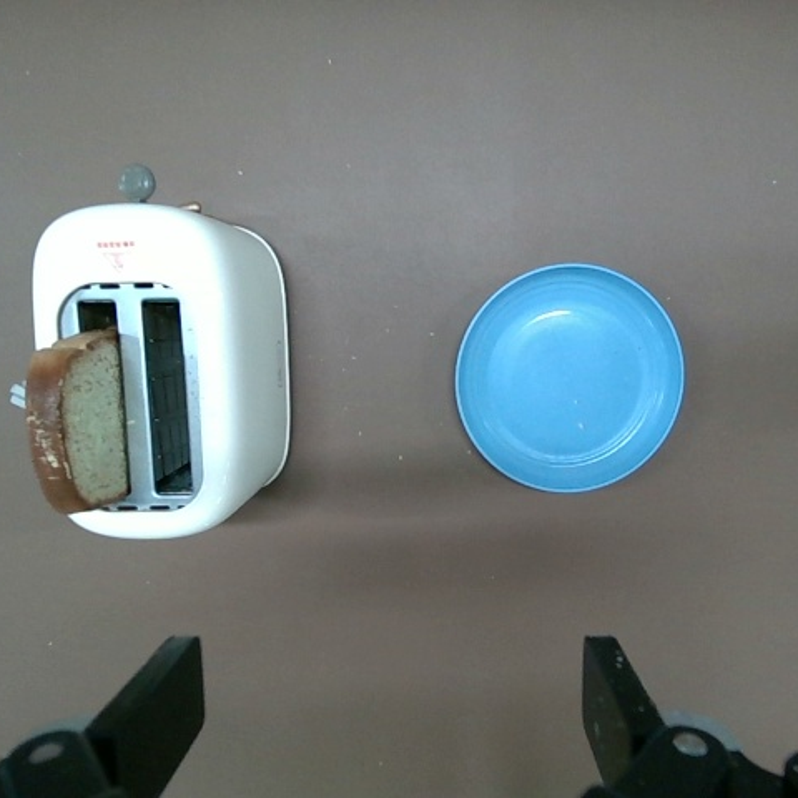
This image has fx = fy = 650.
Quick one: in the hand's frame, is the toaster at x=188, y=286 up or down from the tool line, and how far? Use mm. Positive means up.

116

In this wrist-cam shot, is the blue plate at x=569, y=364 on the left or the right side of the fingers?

right

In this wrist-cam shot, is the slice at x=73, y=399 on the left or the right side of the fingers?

left

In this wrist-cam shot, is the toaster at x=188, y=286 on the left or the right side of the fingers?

left

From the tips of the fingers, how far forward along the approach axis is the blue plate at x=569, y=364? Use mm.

414

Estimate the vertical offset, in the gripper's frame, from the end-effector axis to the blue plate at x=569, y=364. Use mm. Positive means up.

63

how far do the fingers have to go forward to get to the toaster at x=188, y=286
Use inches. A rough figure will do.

10

